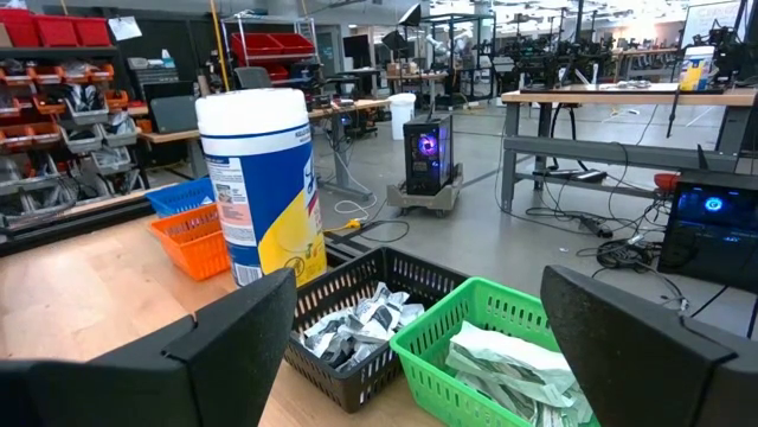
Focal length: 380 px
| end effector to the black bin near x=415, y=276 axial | 23.6 centimetres |
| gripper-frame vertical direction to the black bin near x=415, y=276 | down |
